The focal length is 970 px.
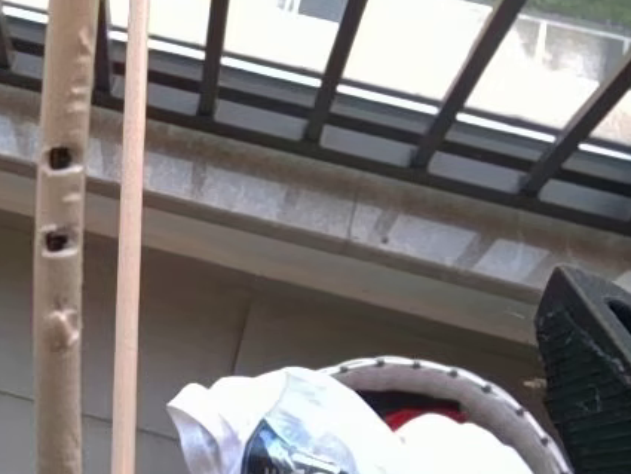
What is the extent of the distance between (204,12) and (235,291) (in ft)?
1.553

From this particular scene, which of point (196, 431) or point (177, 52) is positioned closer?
point (196, 431)

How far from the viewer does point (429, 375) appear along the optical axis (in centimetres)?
107.1

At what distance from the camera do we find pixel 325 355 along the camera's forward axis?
1393mm

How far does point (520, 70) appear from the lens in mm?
1039

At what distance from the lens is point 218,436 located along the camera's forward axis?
3.069 feet

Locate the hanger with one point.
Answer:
(61, 271)

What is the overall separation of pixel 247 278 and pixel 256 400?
1.364 ft

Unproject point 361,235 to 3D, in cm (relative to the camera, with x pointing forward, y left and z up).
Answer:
(117.2, -4.7, 0.0)

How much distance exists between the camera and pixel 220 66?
3.413 feet

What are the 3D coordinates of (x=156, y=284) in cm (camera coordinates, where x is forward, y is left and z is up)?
(138.6, 23.0, -6.7)

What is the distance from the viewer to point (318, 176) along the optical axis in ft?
3.897

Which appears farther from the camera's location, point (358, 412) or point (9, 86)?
point (9, 86)

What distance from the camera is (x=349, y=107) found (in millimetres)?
1157

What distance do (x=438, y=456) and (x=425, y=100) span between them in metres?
0.388

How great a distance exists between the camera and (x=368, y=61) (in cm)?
106.7

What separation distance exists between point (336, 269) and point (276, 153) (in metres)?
0.171

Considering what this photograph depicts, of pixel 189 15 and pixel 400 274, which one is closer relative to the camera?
pixel 189 15
